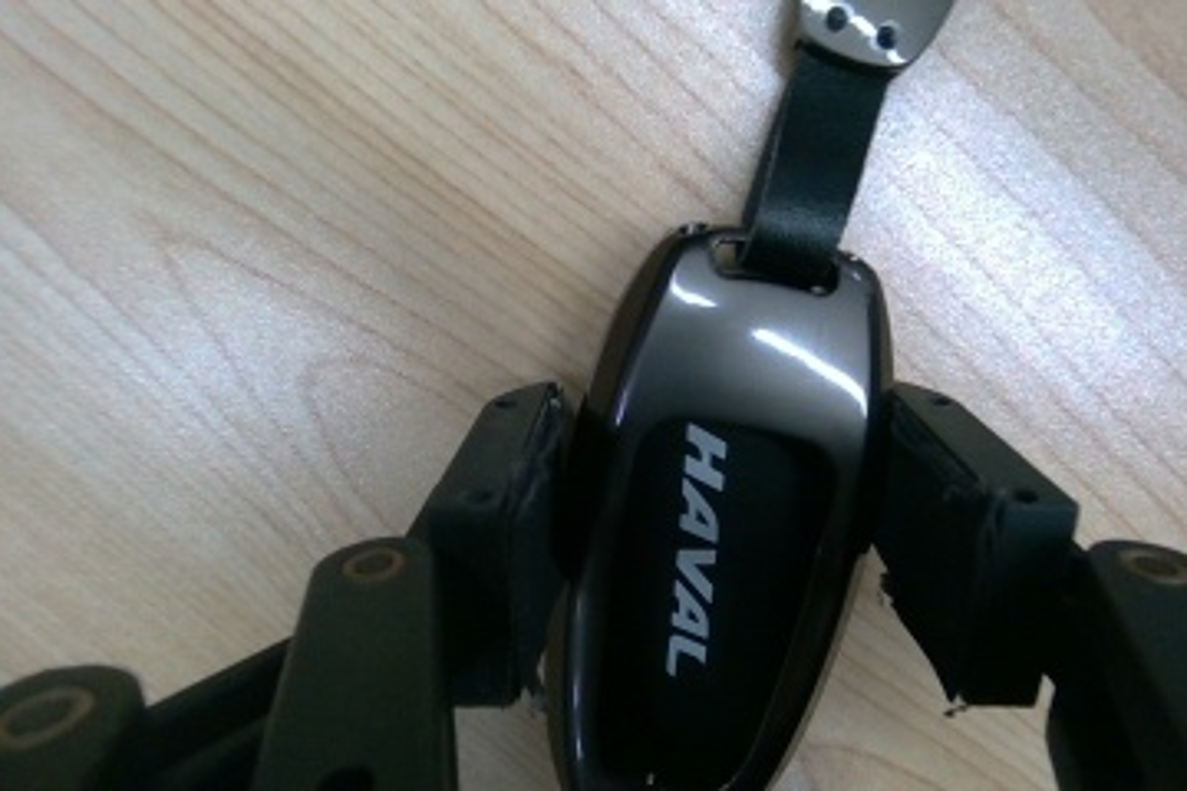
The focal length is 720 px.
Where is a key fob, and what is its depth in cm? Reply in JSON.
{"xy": [713, 528], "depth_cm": 8.2}
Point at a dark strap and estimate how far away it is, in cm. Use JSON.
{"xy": [835, 93], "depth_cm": 9.5}
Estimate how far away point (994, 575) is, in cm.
6.8
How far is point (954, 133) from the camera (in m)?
0.101
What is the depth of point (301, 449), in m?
0.111
